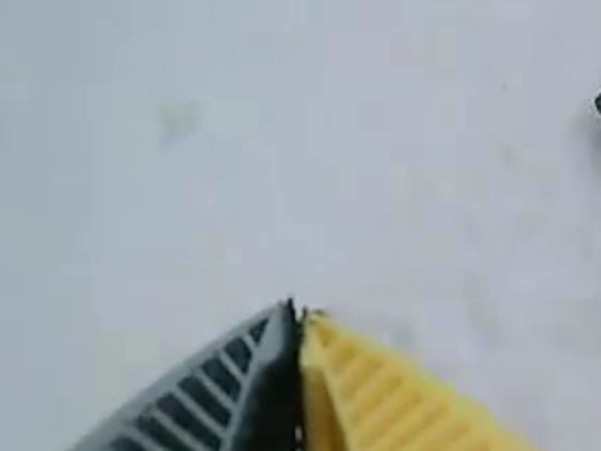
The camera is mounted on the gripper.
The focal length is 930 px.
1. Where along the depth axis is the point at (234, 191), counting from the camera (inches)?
around 13.4 inches
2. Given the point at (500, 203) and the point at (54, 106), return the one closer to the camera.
the point at (500, 203)
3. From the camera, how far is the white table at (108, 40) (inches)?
around 17.5 inches
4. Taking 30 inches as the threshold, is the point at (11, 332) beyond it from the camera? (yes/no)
no
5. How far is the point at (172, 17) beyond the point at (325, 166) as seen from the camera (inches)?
around 4.1 inches
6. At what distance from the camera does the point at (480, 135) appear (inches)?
around 11.5 inches
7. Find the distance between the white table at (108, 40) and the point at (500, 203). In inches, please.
around 9.5 inches
